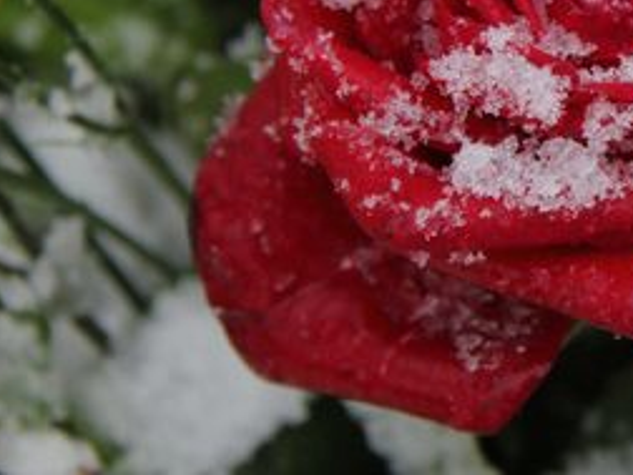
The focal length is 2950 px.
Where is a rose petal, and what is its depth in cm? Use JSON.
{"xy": [350, 292], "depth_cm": 33.7}
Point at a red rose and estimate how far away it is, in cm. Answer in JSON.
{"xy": [566, 81], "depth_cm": 31.2}
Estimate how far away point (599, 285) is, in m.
0.308
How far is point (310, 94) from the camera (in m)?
0.321
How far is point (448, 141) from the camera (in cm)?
31.6
